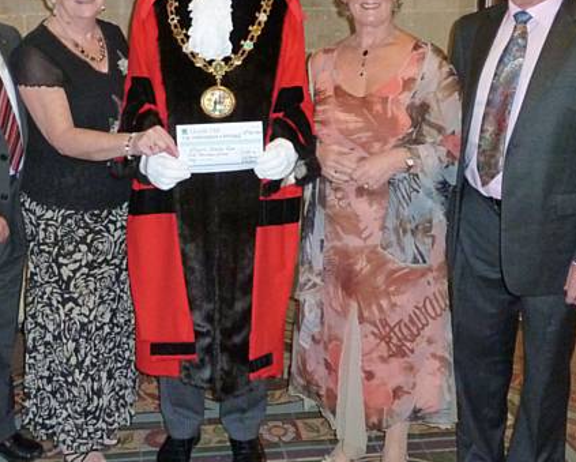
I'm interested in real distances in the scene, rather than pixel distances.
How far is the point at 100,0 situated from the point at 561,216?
4.66 ft

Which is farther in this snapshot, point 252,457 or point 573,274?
point 252,457

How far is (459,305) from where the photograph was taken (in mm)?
2551

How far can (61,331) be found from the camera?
8.63 ft

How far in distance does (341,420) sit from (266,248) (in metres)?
0.57

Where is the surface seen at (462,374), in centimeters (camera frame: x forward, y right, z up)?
(261, 52, -43)

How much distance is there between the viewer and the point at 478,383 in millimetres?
2599

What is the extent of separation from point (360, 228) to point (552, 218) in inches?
21.1

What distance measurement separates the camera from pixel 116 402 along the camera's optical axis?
2812 millimetres

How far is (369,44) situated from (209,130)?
528mm

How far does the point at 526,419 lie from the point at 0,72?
5.98 feet

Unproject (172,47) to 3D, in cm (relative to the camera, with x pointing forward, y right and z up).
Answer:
(242, -33, 52)

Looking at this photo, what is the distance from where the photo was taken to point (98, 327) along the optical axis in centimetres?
267

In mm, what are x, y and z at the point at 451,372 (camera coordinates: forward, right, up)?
(2613, 489, -423)

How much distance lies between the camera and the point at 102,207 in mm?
2585

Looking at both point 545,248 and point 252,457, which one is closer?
point 545,248

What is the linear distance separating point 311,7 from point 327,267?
2538mm

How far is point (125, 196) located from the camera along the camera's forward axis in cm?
264

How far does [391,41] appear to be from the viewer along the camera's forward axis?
2436 millimetres

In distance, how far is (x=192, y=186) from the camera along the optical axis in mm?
2460
